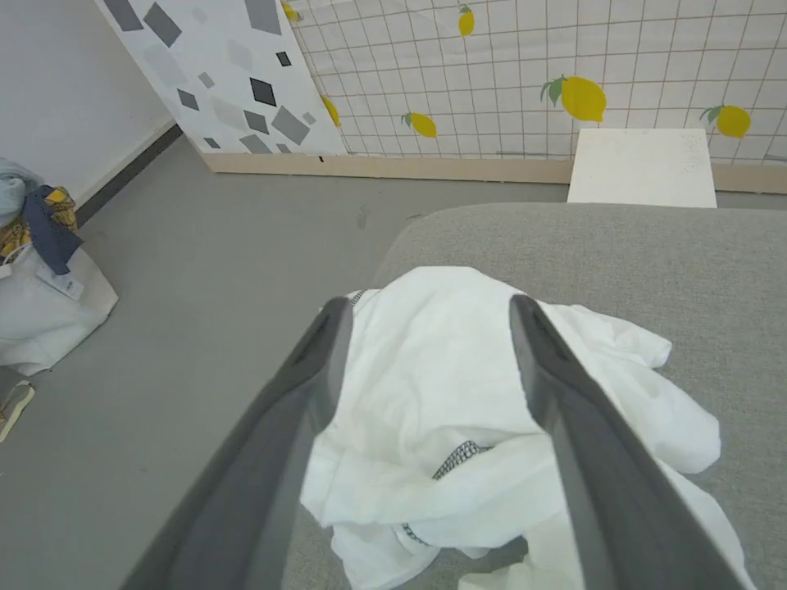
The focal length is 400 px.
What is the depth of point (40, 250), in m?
0.874
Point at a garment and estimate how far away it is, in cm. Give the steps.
Position in the image: (56, 242)
Edge pixels: (30, 192), (66, 260)
Size in pixels = √((66 - 30)² + (260 - 192)²) = 77 px
Physical size ≈ 16.3 cm
Distance from the camera = focal length × physical size / size in pixels = 400 × 16.3 / 77 = 84.7 cm
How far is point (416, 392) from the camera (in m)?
0.218
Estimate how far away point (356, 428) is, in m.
0.217
